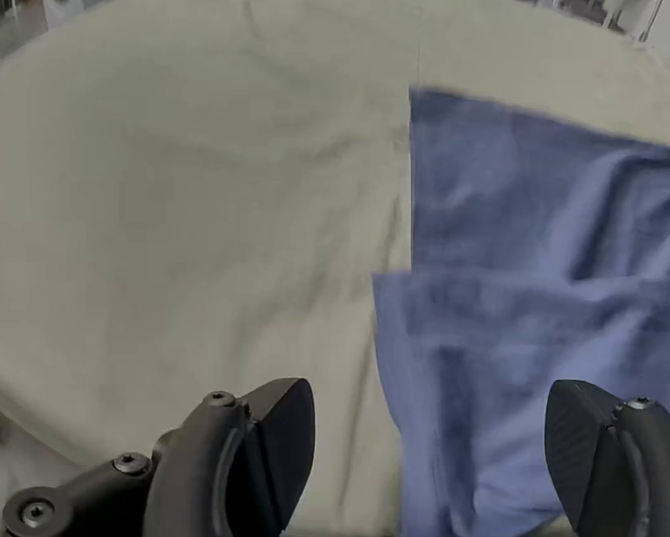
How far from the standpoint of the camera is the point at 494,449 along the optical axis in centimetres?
15.0

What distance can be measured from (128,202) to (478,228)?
0.258 metres

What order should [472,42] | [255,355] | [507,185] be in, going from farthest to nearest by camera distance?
1. [472,42]
2. [507,185]
3. [255,355]

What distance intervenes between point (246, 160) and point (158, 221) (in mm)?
81

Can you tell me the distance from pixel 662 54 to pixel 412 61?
97.7cm

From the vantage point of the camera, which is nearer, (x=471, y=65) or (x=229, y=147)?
(x=229, y=147)

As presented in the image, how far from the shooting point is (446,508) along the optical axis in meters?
0.135

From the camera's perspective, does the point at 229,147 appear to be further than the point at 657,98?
No

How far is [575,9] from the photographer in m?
2.834

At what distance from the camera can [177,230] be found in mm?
234

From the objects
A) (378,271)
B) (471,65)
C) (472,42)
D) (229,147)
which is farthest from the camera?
(472,42)

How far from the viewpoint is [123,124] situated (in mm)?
310

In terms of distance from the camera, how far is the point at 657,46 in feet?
5.958

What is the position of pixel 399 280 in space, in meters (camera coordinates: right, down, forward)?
(0.037, 0.007, 0.208)

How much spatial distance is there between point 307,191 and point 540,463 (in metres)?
0.218

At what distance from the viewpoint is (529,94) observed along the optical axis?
1.133 feet

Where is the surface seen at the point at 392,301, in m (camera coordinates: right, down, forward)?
(0.032, 0.019, 0.201)

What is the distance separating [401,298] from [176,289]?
13.3 centimetres

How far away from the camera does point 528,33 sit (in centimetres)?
50.6

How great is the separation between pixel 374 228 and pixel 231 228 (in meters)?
0.094

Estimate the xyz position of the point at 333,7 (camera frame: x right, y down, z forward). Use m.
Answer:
(-0.028, -0.433, 0.507)

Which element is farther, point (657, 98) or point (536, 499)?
point (657, 98)

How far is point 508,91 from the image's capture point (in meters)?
0.345
